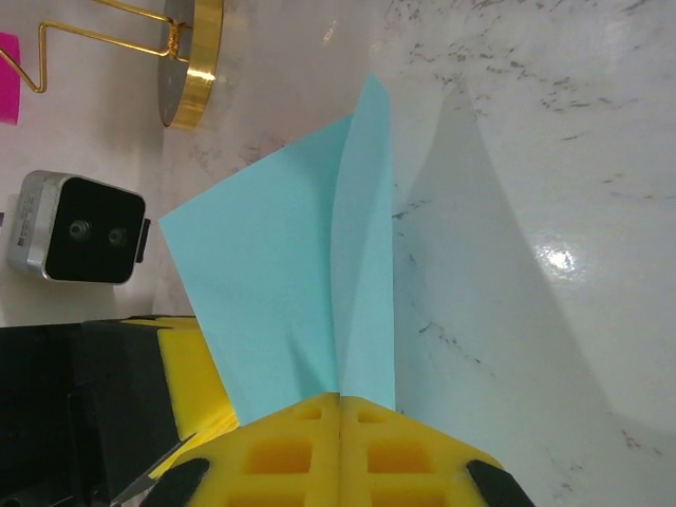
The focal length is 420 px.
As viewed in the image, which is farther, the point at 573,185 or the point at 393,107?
the point at 393,107

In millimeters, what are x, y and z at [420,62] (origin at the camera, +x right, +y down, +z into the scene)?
(27, -63, 135)

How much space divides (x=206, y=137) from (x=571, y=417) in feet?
1.083

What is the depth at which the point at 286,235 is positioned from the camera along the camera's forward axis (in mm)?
112

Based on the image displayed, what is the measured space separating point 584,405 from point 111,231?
0.181 m

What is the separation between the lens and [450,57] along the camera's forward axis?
0.407ft

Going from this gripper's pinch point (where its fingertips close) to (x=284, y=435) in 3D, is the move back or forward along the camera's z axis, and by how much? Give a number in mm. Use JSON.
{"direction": "back", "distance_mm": 21}

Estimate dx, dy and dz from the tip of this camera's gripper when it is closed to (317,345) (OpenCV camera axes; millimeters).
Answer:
(-6, -12, 19)

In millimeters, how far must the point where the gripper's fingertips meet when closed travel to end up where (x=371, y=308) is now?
30

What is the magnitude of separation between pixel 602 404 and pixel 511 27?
93mm

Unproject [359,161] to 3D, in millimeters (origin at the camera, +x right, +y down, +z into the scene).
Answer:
(6, -25, 110)

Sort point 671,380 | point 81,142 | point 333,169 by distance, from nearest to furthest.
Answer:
point 671,380, point 333,169, point 81,142

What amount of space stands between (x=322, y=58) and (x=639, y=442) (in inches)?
7.03

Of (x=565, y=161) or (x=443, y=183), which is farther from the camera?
(x=443, y=183)

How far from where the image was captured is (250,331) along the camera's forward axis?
0.116 meters

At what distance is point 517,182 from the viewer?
0.105 m

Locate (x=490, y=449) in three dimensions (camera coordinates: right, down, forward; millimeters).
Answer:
(40, 51, 109)

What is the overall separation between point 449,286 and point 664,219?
5.5cm

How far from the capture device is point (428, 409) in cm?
12.8

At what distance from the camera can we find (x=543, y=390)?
97mm

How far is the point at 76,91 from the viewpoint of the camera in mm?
511

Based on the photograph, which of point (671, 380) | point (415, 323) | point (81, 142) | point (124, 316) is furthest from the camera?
point (124, 316)

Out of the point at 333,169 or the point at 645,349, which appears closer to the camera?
the point at 645,349

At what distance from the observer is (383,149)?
0.364 ft

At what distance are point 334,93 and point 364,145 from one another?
3.16 inches

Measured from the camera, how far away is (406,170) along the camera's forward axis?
13.9cm

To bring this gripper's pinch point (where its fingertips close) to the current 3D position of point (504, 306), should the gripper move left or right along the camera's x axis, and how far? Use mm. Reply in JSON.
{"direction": "right", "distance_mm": 42}
